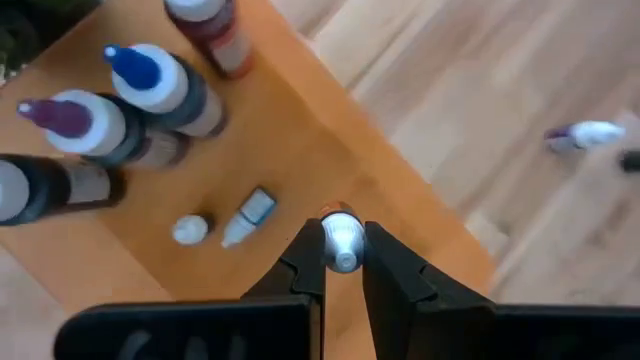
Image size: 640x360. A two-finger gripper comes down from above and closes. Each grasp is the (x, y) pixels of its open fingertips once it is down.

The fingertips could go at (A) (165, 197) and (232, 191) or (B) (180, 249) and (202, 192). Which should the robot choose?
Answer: B

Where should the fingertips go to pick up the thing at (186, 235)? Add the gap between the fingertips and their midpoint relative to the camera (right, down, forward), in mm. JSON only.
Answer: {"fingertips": [[188, 199], [213, 250]], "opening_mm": 39, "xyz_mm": [-84, 29, 223]}

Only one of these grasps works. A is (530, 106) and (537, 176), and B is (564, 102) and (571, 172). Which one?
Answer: B

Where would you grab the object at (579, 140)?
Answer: [[566, 115], [576, 158]]

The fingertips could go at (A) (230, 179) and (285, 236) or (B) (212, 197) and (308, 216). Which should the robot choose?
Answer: A

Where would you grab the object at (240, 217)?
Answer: [[238, 182], [260, 248]]

